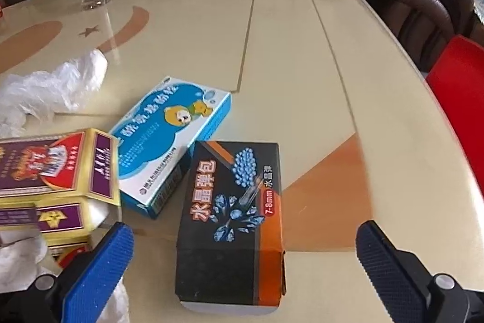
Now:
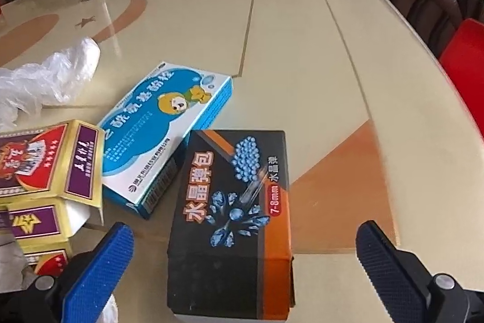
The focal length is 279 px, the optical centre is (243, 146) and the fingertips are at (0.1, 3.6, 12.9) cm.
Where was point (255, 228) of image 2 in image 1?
[252, 226]
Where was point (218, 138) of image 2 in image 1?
[220, 148]
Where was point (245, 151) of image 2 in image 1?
[243, 160]
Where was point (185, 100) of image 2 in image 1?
[189, 113]
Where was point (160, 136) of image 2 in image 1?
[167, 145]
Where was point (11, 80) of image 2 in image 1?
[24, 86]
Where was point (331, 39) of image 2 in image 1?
[323, 57]
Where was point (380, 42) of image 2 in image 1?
[369, 60]
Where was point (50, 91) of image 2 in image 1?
[60, 99]
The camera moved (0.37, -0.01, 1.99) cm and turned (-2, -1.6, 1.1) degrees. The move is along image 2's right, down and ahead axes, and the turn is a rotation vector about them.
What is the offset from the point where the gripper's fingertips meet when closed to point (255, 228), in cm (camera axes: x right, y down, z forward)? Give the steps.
Same point in image 1: (252, 226)
Lens distortion: too large to triangulate
Depth by eye ≈ 10.9 cm
Right of the camera = (x - centre x) × depth / focal length = (255 - 243) × 10.9 / 279 = 0.5 cm
Down from the camera = (y - centre y) × depth / focal length = (228 - 146) × 10.9 / 279 = 3.2 cm
Offset = (right, down, depth) - fingertips = (0.5, 3.2, 10.9) - (0.1, 3.6, 12.9) = (0.4, -0.4, -2.0) cm
Between the fingers? yes
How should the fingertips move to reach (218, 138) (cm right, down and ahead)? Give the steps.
Same point in image 1: (220, 148)
Lens distortion: small
Corrected for the turn = (220, 148) rotated by (2, 1.6, -1.1) degrees = (228, 139)
Shift in x = 228 - 218 = 10 px
Pixels from centre = 228 - 243 = -15 px
Depth = (focal length × move right - pixels from centre × move ahead) / shift = (279 × 0.37 - (-15) × 1.99) / 10 = (103.23 - (-29.85)) / 10 = 133.08 / 10 = 13.3 cm
Right of the camera = (x - centre x) × depth / focal length = (218 - 243) × 13.3 / 279 = -1.2 cm
Down from the camera = (y - centre y) × depth / focal length = (138 - 146) × 13.3 / 279 = -0.4 cm
Offset = (right, down, depth) - fingertips = (-1.2, -0.4, 13.3) - (0.1, 3.6, 12.9) = (-1.3, -4.0, 0.4) cm
Between the fingers? no
